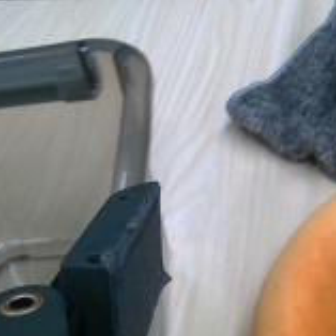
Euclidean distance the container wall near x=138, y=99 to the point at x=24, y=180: 13.0 cm
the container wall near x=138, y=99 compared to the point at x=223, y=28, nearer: the container wall near x=138, y=99
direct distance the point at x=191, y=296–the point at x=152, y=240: 18.5 cm
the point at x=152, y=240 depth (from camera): 9.5 cm
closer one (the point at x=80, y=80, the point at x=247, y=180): the point at x=80, y=80
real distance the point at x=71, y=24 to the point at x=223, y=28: 16.9 cm
